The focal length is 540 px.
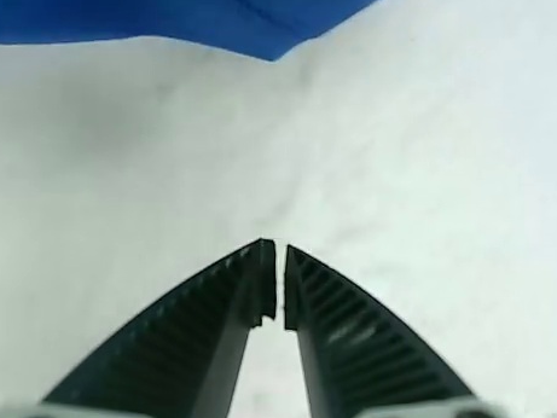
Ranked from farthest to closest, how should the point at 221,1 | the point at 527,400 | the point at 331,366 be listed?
the point at 527,400
the point at 221,1
the point at 331,366

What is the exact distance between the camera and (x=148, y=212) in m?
0.175

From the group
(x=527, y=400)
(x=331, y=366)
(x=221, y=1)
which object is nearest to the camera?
(x=331, y=366)

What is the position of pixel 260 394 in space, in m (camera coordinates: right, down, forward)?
(-0.006, 0.063, 0.190)

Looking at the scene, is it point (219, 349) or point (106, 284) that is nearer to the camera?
point (219, 349)

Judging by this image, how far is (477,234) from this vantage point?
183mm

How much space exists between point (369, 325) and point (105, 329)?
0.362 ft

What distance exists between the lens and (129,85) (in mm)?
166

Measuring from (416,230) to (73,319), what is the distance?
0.116 m

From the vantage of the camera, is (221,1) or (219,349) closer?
(219,349)

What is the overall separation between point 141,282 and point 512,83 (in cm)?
13.7

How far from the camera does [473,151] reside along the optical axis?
6.96 inches

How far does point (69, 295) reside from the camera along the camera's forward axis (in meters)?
0.179

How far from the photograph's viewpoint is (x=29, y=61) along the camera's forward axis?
0.163m

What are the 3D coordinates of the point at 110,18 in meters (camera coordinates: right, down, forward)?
(-0.050, -0.056, 0.162)

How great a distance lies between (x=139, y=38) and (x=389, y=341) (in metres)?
0.117

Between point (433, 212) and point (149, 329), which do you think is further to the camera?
point (433, 212)

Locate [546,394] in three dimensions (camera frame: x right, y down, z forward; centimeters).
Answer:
(9.7, 6.7, 19.6)

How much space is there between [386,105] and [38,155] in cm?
10.9

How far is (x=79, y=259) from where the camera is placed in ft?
0.580

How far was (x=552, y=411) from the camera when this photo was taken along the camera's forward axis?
198 millimetres

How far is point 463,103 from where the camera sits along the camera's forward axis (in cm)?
17.3

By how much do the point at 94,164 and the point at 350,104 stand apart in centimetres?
8.2
